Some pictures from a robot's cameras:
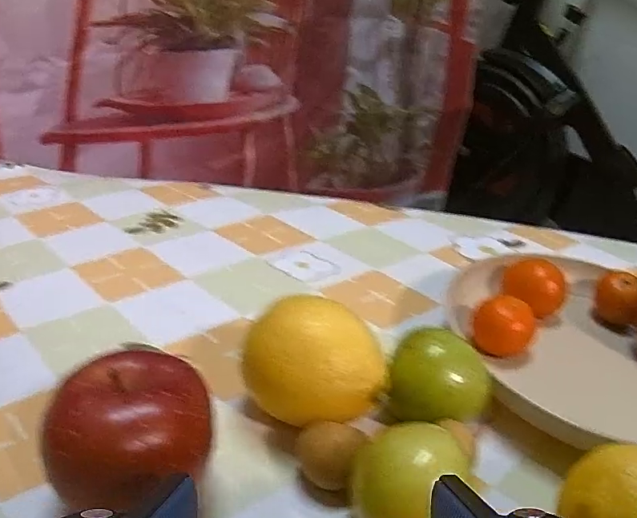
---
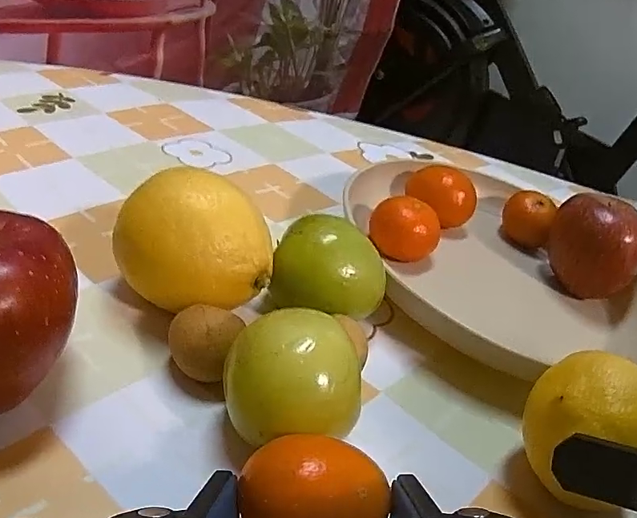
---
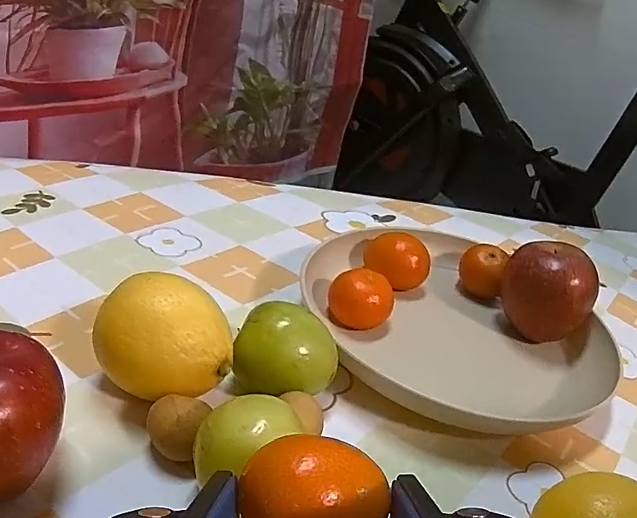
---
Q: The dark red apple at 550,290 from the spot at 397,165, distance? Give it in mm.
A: 1176mm.
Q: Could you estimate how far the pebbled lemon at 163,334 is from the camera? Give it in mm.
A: 235mm.
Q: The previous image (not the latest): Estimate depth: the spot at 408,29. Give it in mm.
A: 1366mm.
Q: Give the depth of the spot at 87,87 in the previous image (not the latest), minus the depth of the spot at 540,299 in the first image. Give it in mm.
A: 73mm.
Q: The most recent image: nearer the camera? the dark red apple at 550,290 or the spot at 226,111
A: The dark red apple at 550,290.
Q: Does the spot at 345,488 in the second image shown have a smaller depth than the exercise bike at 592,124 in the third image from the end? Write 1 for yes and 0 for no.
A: 1
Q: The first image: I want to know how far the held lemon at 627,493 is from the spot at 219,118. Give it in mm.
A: 875mm.
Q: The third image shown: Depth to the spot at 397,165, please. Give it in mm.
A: 1483mm.
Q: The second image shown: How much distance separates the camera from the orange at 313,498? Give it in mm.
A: 128mm.
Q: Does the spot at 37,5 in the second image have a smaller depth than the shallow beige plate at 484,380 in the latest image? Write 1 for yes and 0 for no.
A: 0
